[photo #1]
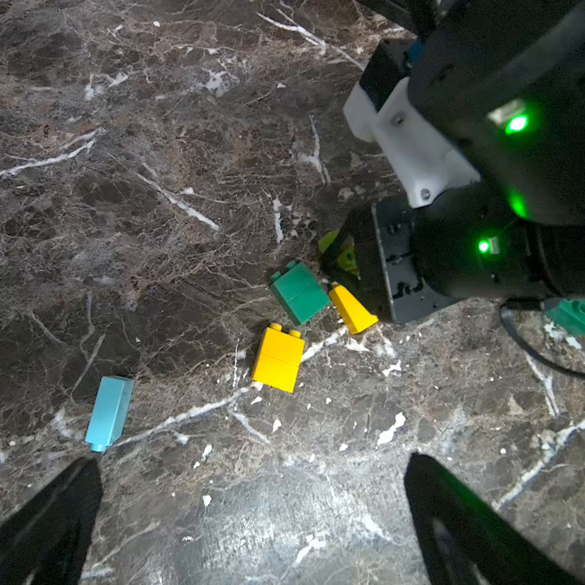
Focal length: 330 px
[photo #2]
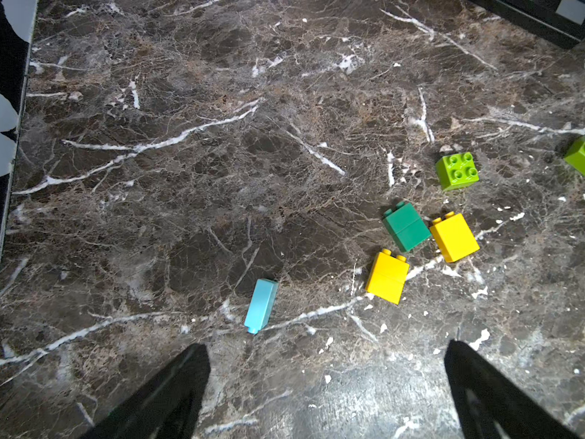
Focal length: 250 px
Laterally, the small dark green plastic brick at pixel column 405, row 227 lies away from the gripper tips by 8.5 cm right.
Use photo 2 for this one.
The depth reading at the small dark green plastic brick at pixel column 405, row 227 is 25.3 cm.
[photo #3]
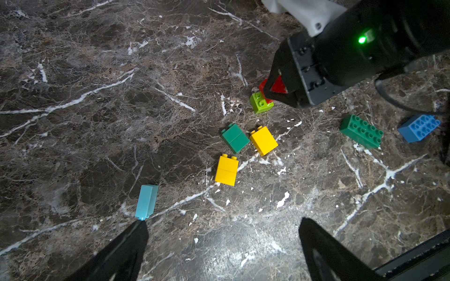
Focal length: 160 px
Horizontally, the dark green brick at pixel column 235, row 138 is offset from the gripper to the right.
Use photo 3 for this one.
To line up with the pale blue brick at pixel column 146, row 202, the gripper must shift left.
